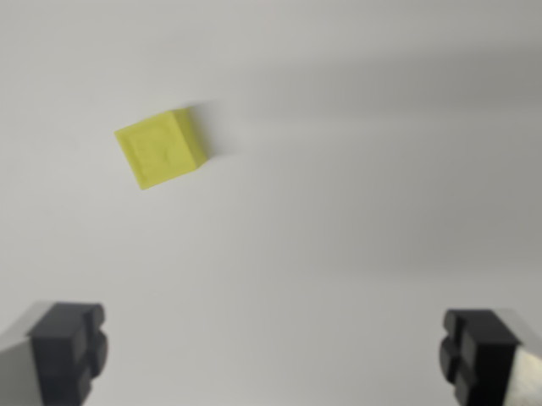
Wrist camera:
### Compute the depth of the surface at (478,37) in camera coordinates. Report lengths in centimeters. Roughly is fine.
Its depth is about 39 cm.

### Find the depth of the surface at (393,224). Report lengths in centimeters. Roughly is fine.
Approximately 43 cm.

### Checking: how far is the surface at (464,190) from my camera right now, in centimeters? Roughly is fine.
It's about 42 cm away.

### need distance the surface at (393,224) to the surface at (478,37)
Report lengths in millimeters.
approx 186 mm

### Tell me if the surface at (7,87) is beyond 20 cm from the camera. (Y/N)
Y

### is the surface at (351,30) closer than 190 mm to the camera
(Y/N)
N

